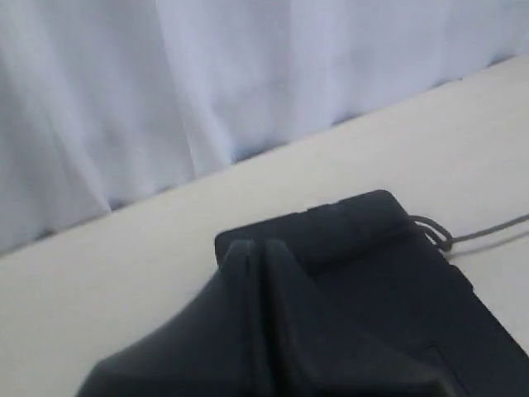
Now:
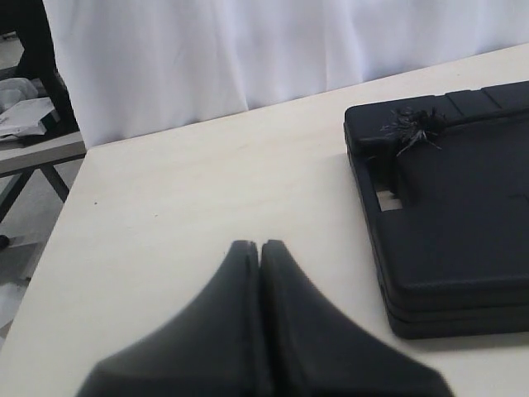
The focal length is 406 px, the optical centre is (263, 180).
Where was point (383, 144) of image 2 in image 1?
hidden
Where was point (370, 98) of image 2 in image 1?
[241, 188]
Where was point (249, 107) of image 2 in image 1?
[112, 208]
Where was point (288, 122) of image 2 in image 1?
[157, 227]
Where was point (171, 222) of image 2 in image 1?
out of view
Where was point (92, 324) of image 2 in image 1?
out of view
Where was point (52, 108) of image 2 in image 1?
out of view
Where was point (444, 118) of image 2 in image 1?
[310, 252]
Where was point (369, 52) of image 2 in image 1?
[234, 135]
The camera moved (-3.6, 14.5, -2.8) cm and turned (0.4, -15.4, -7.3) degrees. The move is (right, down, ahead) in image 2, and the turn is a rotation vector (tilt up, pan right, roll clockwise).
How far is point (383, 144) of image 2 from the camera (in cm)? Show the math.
Match in image 1: hidden, so can't triangulate
Depth: about 40.4 cm
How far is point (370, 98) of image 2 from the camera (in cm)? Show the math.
Match in image 1: (241, 188)
Lens distortion: small
With the camera's turn undone = (241, 188) rotated by (-0.4, 15.4, 7.3) degrees = (350, 195)
Shift in y = 195 - 98 = 97 px
Pixels from centre = 195 - 180 = 15 px
Depth = (focal length * move down - pixels from centre * move ahead) / shift = (406 * 14.5 - 15 * (-2.8)) / 97 = (5887 - (-42)) / 97 = 5929 / 97 = 61.1 cm
